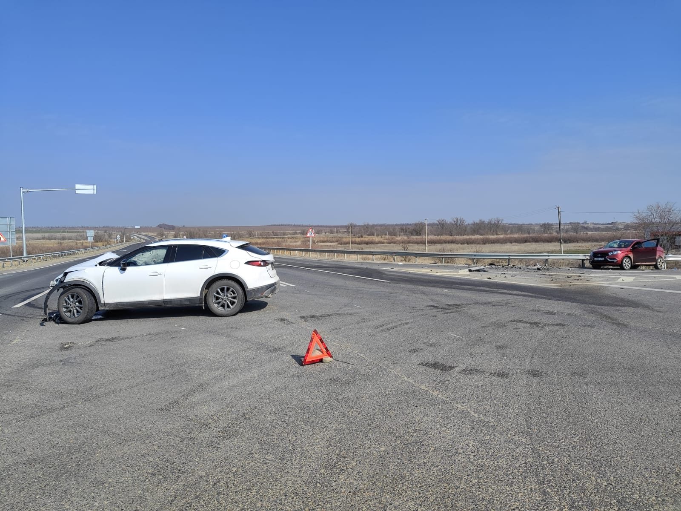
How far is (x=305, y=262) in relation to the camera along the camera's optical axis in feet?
113

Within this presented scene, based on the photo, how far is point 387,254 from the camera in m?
38.5

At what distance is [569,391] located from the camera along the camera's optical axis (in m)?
5.55

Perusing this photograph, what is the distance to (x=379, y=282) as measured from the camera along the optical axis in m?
18.8

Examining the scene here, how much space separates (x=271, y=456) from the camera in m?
3.98

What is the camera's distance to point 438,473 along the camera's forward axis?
367cm

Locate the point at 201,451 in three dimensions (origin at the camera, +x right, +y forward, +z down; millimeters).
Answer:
(-1169, 4113, 1645)

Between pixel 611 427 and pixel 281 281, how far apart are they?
15.3 m

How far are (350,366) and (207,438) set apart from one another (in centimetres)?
264

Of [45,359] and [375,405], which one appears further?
[45,359]

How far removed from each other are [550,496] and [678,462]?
4.21ft

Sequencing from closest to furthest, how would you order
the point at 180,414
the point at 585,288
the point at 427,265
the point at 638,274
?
the point at 180,414
the point at 585,288
the point at 638,274
the point at 427,265

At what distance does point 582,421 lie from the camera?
4.63 m

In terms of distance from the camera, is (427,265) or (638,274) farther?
(427,265)

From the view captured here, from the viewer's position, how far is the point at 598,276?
21.2 m

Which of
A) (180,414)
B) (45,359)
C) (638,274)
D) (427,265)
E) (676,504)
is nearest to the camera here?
(676,504)

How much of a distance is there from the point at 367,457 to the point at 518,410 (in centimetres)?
186

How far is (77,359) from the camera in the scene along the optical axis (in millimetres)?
7273

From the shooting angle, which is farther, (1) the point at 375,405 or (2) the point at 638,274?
(2) the point at 638,274

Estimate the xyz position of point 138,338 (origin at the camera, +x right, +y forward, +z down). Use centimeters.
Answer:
(-357, 866, 147)

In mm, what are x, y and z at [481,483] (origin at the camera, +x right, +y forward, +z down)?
(1018, 3527, 1647)

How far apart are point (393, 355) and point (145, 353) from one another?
3.80m

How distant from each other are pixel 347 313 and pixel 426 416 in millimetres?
6349
